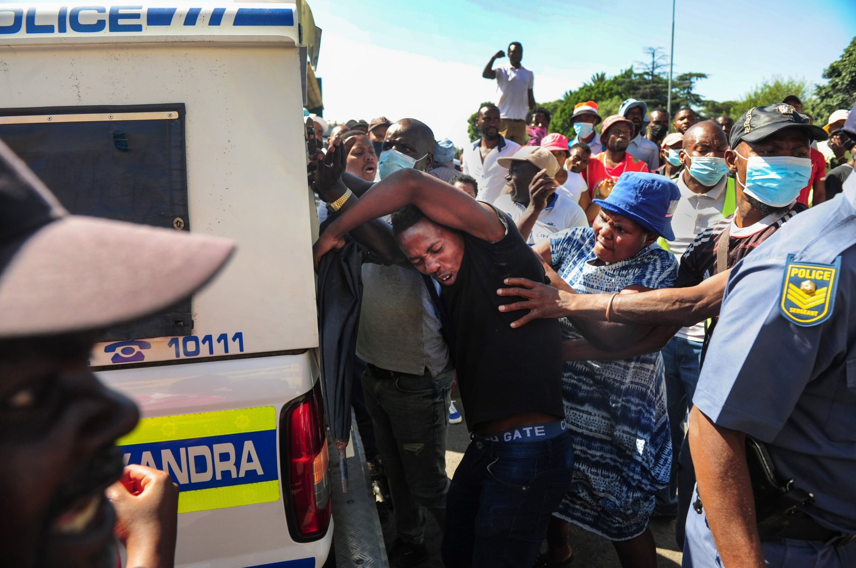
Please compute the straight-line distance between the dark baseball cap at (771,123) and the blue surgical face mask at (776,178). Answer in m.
0.140 m.
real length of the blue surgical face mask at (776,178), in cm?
18.9 cm.
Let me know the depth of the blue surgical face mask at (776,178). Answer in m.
1.920 m.
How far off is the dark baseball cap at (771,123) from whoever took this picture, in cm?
191.5 cm.
